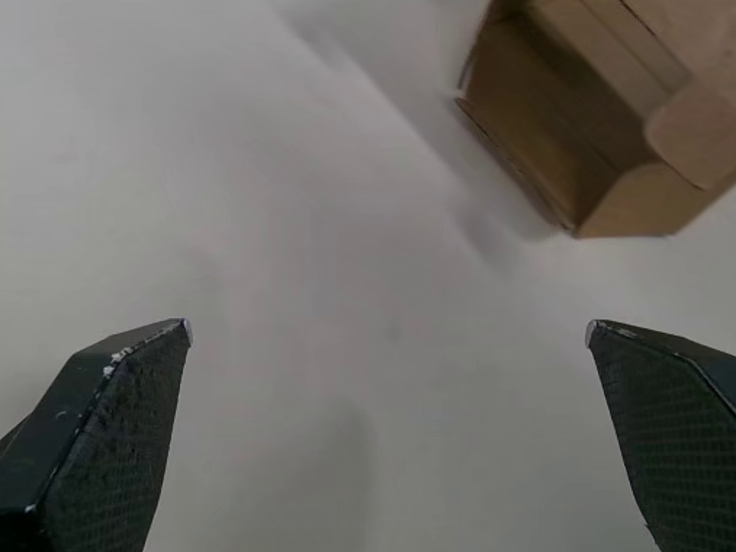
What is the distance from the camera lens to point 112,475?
0.07 metres

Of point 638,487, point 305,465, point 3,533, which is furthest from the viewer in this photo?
point 305,465

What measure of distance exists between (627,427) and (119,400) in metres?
0.07

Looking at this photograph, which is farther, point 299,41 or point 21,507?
point 299,41

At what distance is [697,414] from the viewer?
7.4 centimetres

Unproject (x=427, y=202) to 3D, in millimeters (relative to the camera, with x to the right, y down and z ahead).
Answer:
(16, -20, 161)

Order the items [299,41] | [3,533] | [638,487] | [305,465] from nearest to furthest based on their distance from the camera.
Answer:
[3,533] → [638,487] → [305,465] → [299,41]

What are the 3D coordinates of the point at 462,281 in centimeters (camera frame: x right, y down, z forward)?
(2.5, 0.1, 15.0)

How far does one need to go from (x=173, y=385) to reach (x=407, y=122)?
111 mm

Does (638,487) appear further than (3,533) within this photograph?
Yes

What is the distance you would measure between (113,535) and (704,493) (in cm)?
7.2

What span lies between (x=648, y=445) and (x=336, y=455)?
2.50 inches

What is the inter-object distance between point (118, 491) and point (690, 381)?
0.07 metres

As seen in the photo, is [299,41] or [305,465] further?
[299,41]

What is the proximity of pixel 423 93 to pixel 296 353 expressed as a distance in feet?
0.31

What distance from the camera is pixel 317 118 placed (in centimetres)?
16.3

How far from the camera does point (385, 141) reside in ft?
0.54

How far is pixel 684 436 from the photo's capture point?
76mm

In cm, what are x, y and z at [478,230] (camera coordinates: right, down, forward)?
(3.1, -1.3, 16.1)

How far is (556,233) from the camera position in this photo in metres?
0.17

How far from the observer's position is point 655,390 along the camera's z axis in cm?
8.4

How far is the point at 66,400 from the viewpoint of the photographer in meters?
0.06

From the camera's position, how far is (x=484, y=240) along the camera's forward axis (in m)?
0.16
